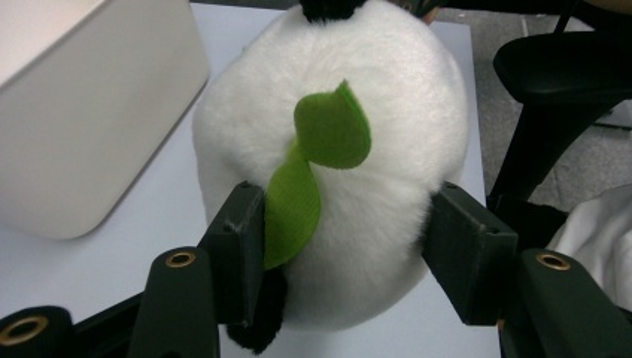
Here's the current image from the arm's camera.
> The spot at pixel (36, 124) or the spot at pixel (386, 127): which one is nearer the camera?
The spot at pixel (386, 127)
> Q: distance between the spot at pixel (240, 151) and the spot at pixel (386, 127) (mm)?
43 mm
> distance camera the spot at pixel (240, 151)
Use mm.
97 mm
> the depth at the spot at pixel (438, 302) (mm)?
259 mm
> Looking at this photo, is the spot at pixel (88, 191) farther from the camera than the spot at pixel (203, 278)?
Yes
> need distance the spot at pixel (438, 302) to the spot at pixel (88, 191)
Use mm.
298 mm
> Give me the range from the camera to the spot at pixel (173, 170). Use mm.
326 mm
